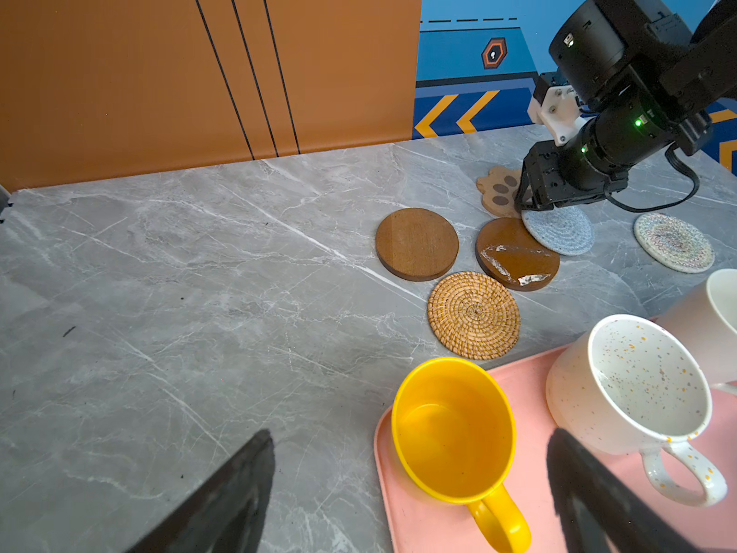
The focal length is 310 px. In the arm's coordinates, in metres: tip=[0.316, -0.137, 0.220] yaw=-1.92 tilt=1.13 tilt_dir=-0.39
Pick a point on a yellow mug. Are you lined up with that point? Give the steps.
Yellow mug: pixel (452, 426)
Spot straight below the gripper: (387, 499)
Error right in the image ~ 0.056 m
Error up in the image ~ 0.050 m
Image right, in the arm's axes = (cos(yaw), sin(yaw)) = (cos(-1.92), sin(-1.92)) = (-0.342, -0.940)
Image up, in the arm's axes = (-sin(yaw), cos(yaw)) = (0.940, -0.342)
Move = error right * image right + error up * image up = 0.056 * (-0.342, -0.940) + 0.050 * (0.940, -0.342) = (0.028, -0.070) m
Target = tip + move = (0.316, -0.137) + (0.028, -0.070) = (0.344, -0.207) m
Distance to move = sqrt(0.028**2 + (-0.070)**2) = 0.075 m
Lined up (within 0.02 m)? 0.075 >= 0.02, so no
